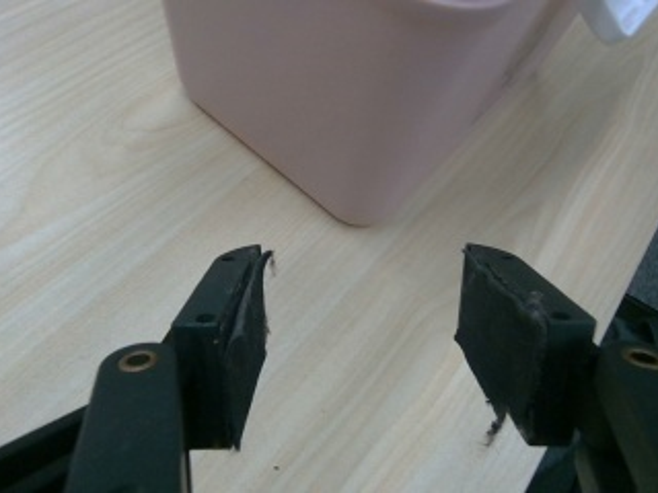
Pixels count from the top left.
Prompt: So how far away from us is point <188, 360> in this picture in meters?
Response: 0.071 m

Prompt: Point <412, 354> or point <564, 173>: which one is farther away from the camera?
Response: point <564, 173>

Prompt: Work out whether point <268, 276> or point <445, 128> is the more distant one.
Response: point <268, 276>

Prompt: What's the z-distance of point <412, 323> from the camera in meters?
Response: 0.208 m

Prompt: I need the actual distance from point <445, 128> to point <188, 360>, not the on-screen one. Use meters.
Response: 0.148 m

